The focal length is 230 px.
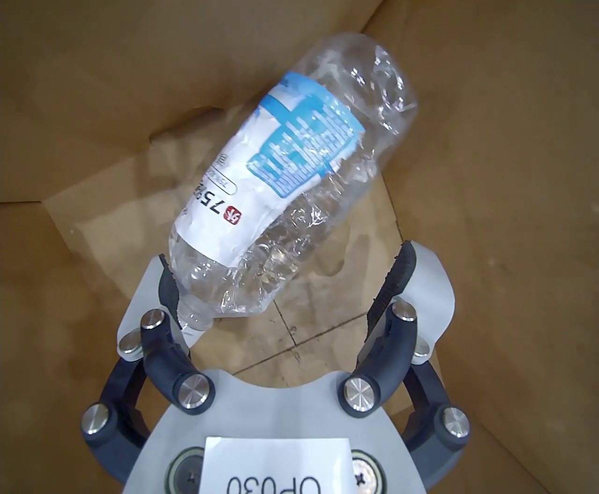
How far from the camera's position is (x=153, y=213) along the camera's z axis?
0.145 m

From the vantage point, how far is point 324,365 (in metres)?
0.180

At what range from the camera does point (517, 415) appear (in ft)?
0.409

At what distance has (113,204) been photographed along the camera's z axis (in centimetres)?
14.1

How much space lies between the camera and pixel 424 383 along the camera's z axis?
0.070m

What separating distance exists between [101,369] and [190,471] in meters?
0.132

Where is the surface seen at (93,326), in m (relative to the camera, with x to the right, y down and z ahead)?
(-0.126, 0.057, 0.145)

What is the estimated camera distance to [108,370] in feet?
0.460

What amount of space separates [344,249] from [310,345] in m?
0.079

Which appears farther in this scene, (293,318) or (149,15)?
(293,318)

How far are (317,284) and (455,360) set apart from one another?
13.2 centimetres

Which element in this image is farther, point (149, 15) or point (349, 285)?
point (349, 285)

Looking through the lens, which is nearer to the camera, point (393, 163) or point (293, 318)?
point (393, 163)

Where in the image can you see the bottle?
(299, 173)

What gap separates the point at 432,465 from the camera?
0.169 feet

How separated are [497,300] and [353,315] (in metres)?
0.094

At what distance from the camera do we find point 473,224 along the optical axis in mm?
98

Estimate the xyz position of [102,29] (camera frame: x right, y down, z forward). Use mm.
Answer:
(-61, -70, 69)
